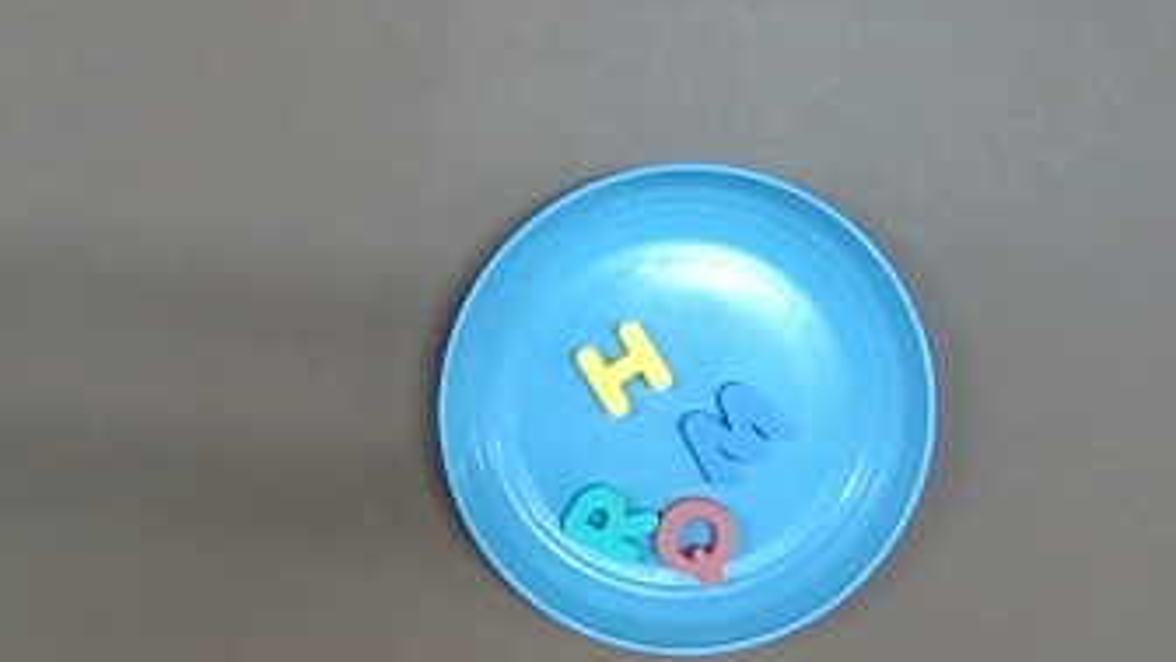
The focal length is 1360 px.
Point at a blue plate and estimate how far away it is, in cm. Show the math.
Location: (684, 376)
Opposite edges: (439, 409), (932, 409)
Size in pixels = 932 - 439 = 493 px
Physical size ≈ 19.6 cm
Distance from the camera = focal length · physical size / size in pixels = 1360 · 19.6 / 493 = 54.1 cm
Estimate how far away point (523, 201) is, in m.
0.556
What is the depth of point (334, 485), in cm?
56.1
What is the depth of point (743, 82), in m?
0.555
